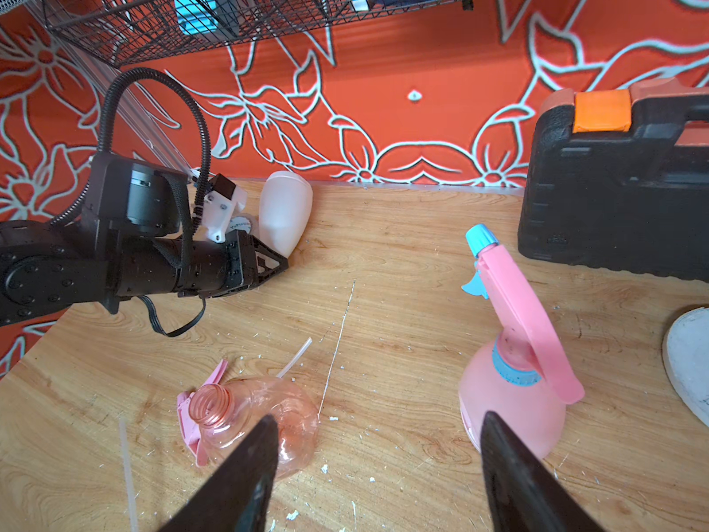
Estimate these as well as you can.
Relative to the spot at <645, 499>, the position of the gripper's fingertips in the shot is higher.
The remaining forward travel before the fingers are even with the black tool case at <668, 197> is 0.173 m.
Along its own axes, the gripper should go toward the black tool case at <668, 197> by 0.228 m to the right and 0.023 m up.
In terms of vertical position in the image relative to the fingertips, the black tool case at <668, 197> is further up.
